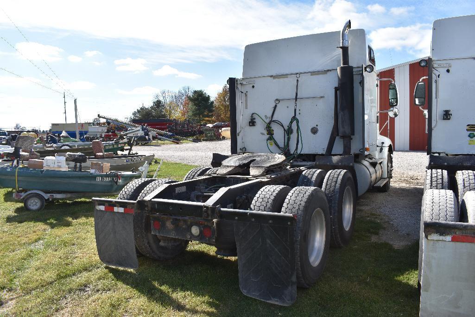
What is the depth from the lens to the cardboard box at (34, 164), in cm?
794.9
